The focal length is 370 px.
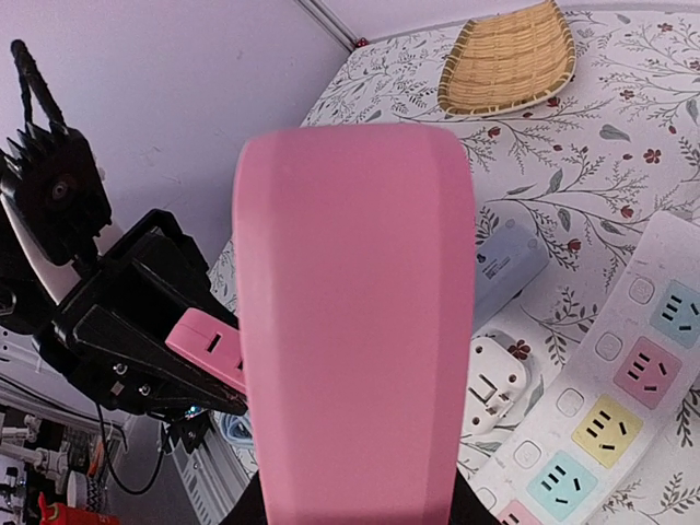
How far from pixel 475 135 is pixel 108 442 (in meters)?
1.029

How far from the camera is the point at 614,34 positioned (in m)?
0.297

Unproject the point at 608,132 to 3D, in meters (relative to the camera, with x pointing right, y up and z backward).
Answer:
(0.233, 0.115, -0.269)

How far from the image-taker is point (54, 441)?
0.894m

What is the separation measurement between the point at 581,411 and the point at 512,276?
0.373 ft

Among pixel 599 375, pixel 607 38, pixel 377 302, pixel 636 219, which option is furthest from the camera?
pixel 607 38

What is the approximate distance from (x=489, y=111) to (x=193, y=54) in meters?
0.558

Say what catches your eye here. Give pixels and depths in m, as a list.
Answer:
- woven basket (509, 60): 0.381 m

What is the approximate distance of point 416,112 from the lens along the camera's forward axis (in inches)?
18.47

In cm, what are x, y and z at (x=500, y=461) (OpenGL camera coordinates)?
(9.5, -12.8, -20.1)

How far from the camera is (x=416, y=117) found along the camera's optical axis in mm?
464

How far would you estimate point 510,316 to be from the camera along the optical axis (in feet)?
0.893

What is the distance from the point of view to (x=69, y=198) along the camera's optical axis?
111 millimetres

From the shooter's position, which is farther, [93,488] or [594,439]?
[93,488]

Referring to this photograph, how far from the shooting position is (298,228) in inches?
1.71

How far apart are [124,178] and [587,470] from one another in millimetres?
746

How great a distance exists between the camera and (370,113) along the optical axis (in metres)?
0.544

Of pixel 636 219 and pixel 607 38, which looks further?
pixel 607 38
